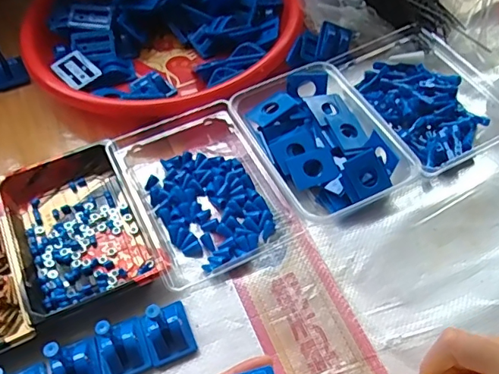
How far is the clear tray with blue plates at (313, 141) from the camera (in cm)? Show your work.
Edges: (284, 74), (362, 207)
Actual span ≈ 14.1 cm
Span in pixels = √((362 − 284)² + (207 − 74)²) = 154 px
Focal length ≈ 500 px
Depth = focal length × actual span ÷ span in pixels = 500 × 14.1 ÷ 154 = 45.8 cm
